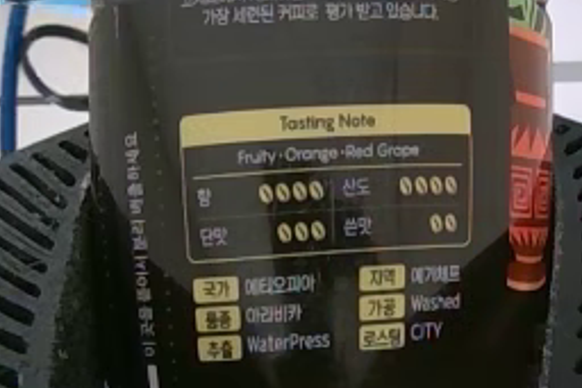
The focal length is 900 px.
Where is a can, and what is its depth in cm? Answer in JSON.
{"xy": [321, 30], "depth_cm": 9.5}
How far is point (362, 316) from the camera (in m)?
0.095
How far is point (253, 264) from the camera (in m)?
0.094
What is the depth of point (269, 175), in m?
0.094
